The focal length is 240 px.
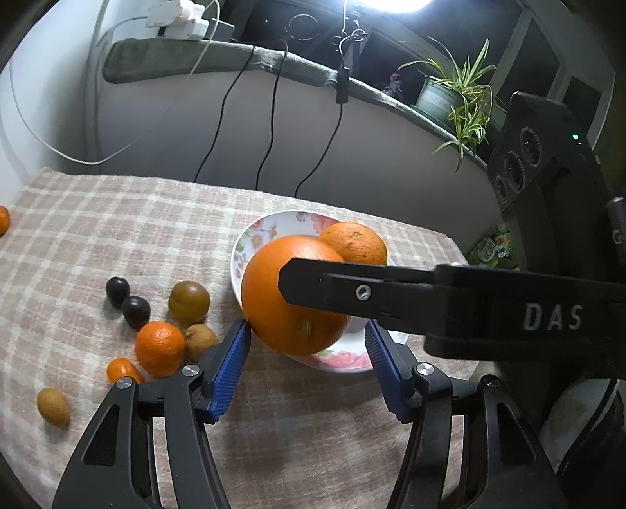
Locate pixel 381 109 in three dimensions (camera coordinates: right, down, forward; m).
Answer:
(0.136, -0.281, 0.372)

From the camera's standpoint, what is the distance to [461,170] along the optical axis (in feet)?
1.611

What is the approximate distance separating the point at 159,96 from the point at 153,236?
0.934 feet

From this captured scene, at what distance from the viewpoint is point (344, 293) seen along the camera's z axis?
0.078 m

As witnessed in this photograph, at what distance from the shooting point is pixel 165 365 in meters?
0.121

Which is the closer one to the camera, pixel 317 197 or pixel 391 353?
pixel 391 353

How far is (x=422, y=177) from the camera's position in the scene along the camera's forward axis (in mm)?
497

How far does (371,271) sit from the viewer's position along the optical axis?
7.6 centimetres

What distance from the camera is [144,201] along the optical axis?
0.751 feet

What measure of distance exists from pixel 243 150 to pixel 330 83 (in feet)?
0.643

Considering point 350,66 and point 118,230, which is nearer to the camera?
point 118,230

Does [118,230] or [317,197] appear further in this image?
[317,197]

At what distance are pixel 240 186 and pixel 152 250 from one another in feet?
0.933

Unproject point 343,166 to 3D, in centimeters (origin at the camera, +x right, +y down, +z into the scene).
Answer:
(7.0, -18.8, 45.3)

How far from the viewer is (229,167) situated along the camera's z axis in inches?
16.30

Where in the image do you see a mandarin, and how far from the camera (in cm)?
[159,349], 11.9 cm

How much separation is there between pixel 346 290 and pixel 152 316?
16.2 centimetres

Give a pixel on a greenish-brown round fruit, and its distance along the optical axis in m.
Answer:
(189, 304), 0.158 m

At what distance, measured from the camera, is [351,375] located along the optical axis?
0.605ft
